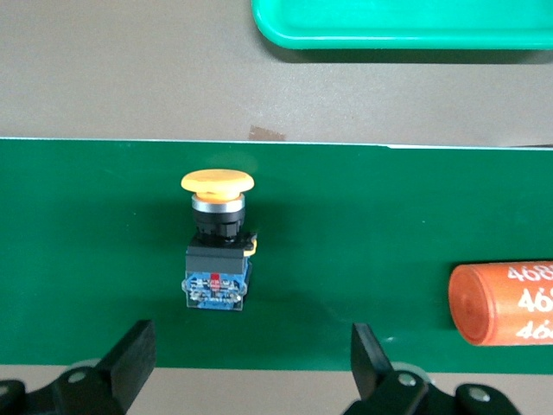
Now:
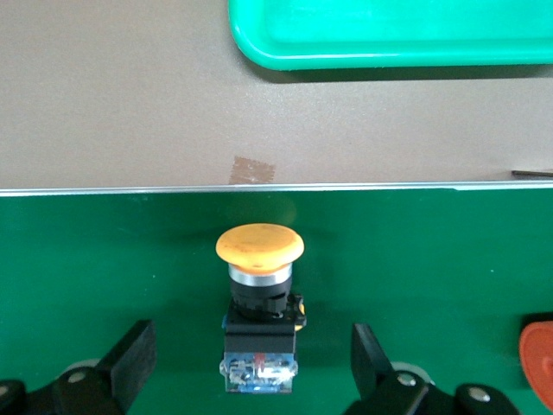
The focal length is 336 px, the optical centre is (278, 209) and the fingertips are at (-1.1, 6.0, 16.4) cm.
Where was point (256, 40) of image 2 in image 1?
[273, 22]
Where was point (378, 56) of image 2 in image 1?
[379, 39]
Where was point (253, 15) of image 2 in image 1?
[272, 1]
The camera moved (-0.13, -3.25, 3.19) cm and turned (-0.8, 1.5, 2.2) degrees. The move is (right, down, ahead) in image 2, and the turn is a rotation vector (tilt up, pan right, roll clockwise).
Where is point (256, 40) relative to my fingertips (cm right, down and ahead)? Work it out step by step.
Match in image 1: (273, 22)
Lens distortion: small
With the camera's turn undone = (273, 22) rotated by (0.8, -1.5, -2.2) degrees = (257, 16)
Disparity in y = 16 − 40 = -24 px
Pixels from centre = 16 − 209 = -193 px
Depth = (focal length × move down − pixels from centre × move ahead) ÷ disparity = (336 × (-3.25) − (-193) × 3.19) ÷ (-24) = (-1092 − (-615.67)) ÷ (-24) = -476.33 ÷ (-24) = 19.8 cm
Right of the camera = (x − centre x) × depth ÷ focal length = (256 − 278) × 19.8 ÷ 336 = -1.3 cm
Down from the camera = (y − centre y) × depth ÷ focal length = (40 − 209) × 19.8 ÷ 336 = -10.0 cm
Offset = (right, down, depth) − fingertips = (-1.3, -10.0, 19.8) − (-1.1, 6.0, 16.4) = (-0.2, -16.0, 3.4) cm
Would the fingertips close on that exact spot? no
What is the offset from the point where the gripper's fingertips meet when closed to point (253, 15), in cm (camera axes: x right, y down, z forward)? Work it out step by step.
Match in image 1: (272, 1)
Lens distortion: small
With the camera's turn undone = (272, 1) rotated by (0.8, -1.5, -2.2) degrees = (255, -5)
Disparity in y = -5 − 15 = -20 px
Pixels from centre = -5 − 209 = -214 px
Depth = (focal length × move down − pixels from centre × move ahead) ÷ disparity = (336 × (-3.25) − (-214) × 3.19) ÷ (-20) = (-1092 − (-682.66)) ÷ (-20) = -409.34 ÷ (-20) = 20.5 cm
Right of the camera = (x − centre x) × depth ÷ focal length = (253 − 278) × 20.5 ÷ 336 = -1.5 cm
Down from the camera = (y − centre y) × depth ÷ focal length = (15 − 209) × 20.5 ÷ 336 = -11.8 cm
Offset = (right, down, depth) − fingertips = (-1.5, -11.8, 20.5) − (-1.1, 6.0, 16.4) = (-0.4, -17.8, 4.1) cm
Would the fingertips close on that exact spot? no
